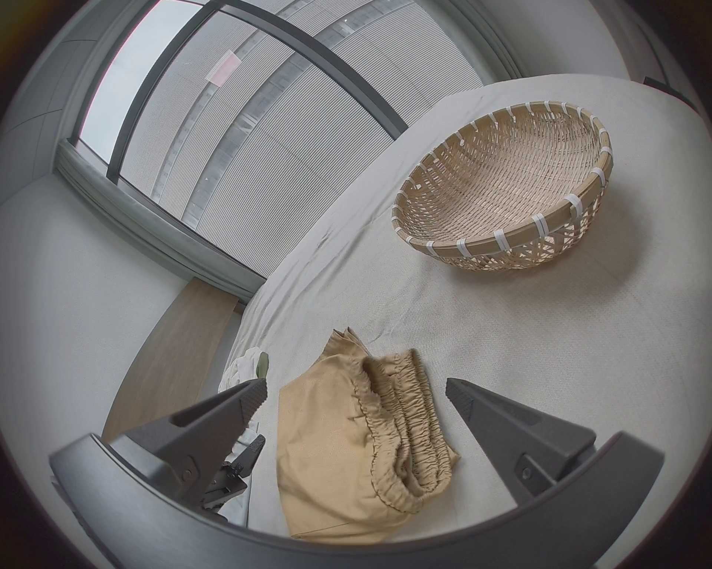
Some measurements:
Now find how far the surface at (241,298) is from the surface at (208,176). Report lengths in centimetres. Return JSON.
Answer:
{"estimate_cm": 88.5}
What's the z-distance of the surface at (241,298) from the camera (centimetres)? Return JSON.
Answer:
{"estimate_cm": 132.9}
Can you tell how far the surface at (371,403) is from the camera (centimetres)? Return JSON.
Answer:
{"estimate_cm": 16.7}
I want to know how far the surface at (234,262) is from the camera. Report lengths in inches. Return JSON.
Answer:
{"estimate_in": 47.4}
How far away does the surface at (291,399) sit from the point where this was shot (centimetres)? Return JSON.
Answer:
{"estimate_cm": 27.7}
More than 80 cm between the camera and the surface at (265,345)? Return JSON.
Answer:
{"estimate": false}
